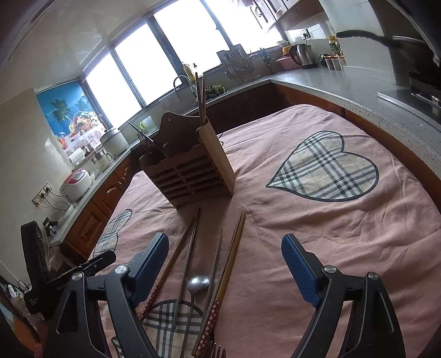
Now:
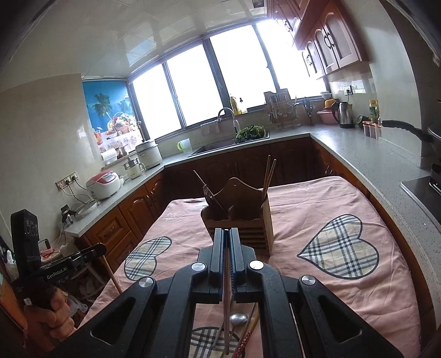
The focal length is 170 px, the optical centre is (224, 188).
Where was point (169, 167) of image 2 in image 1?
[135, 148]
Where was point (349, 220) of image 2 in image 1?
[325, 136]
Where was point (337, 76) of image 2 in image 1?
[291, 23]
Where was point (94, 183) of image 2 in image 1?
[66, 186]
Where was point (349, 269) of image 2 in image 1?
[341, 188]
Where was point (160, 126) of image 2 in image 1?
[121, 112]
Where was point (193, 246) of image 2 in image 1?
[150, 209]
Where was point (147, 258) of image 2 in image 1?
[110, 236]
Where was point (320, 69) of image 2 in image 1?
[270, 17]
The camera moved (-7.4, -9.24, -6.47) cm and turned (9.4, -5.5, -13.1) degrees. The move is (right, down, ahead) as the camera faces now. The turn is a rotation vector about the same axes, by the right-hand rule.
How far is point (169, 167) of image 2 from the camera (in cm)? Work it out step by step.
In image 1: (135, 148)
Lens distortion: too large to triangulate
Estimated depth ≈ 166.3 cm
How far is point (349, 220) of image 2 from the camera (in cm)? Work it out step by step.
In image 1: (325, 136)
Lens distortion: too large to triangulate
Estimated depth ≈ 35.5 cm
